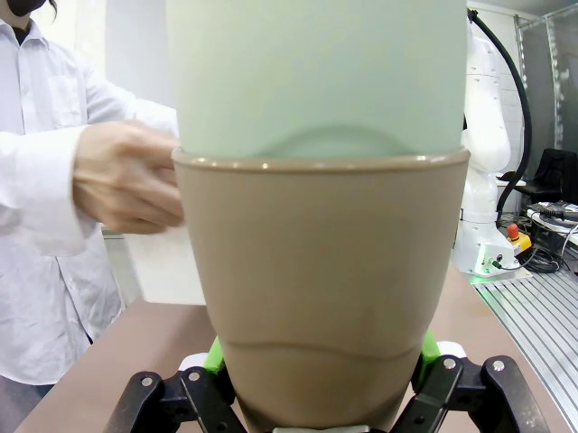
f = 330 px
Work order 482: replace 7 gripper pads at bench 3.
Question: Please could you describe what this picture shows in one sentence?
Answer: A gripper with black and green fingers holds a tan cup with a pale green one nested inside it, while a person in a white shirt or coat stands at the left and a white robot arm stands in the background.

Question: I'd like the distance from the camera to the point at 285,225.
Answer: The range from the camera to the point at 285,225 is 2.4 in.

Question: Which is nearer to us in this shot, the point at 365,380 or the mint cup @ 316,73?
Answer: Out of the point at 365,380 and the mint cup @ 316,73, closest to the camera is the mint cup @ 316,73.

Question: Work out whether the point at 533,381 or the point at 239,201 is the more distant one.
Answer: Ranking the point at 533,381 and the point at 239,201 by depth, the farther comes out as the point at 533,381.

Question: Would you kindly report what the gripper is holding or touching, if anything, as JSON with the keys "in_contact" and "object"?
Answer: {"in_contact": true, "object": "tan cup"}

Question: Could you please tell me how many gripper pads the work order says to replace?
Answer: 7 gripper pads

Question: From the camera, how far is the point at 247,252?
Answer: From the lens, the point at 247,252 is about 2.6 in away.

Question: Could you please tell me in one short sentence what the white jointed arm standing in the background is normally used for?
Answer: It is a robot arm, normally used to move or handle objects automatically.

